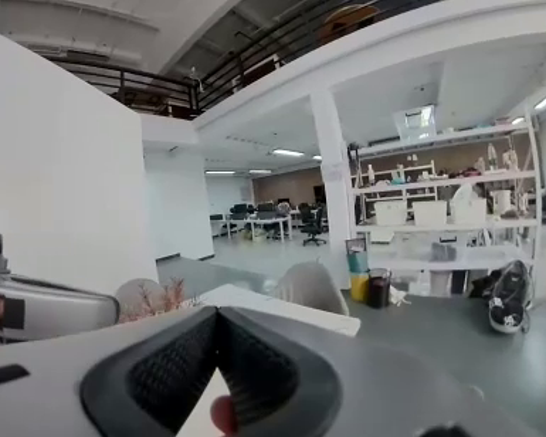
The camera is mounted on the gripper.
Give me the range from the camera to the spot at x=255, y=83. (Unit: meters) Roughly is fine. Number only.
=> 2.65
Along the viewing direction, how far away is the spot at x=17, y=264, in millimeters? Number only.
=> 662
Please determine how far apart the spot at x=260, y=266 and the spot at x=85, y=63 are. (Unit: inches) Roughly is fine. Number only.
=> 194
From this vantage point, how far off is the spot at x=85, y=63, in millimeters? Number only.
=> 2010
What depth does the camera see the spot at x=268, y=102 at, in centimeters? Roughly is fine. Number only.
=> 269
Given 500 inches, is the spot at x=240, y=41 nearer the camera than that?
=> yes
